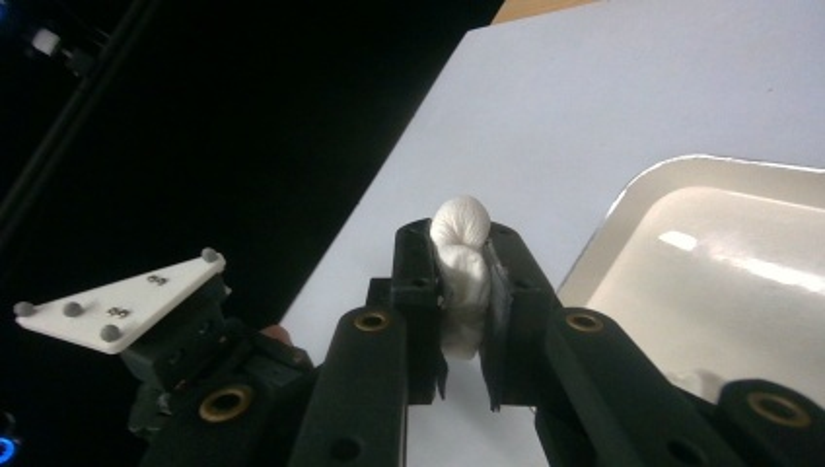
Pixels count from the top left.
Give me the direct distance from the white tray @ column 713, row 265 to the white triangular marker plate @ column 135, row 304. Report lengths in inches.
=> 9.6in
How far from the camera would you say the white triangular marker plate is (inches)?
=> 6.3in
